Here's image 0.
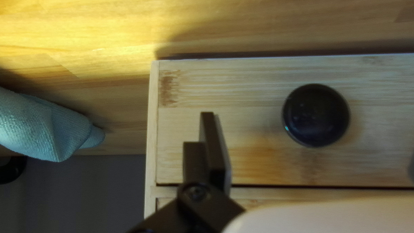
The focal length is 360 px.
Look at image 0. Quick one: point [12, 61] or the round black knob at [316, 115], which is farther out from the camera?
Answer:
Given the round black knob at [316, 115] and point [12, 61], the farther one from the lens is point [12, 61].
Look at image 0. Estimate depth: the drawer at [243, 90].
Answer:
Along the camera's viewing axis, the drawer at [243, 90] is 20.5 centimetres out.
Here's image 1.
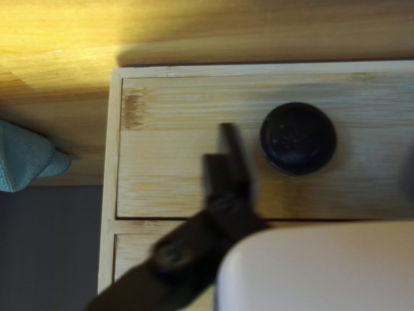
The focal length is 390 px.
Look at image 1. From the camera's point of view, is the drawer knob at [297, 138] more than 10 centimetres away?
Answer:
yes
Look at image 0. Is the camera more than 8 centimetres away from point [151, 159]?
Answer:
yes
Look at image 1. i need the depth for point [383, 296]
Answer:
The distance between the lens and point [383, 296] is 6.7 centimetres.
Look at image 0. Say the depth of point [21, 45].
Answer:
The camera is separated from point [21, 45] by 20.4 centimetres.
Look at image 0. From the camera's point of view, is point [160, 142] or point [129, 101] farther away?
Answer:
From the camera's viewpoint, the farther of point [129, 101] and point [160, 142] is point [129, 101].
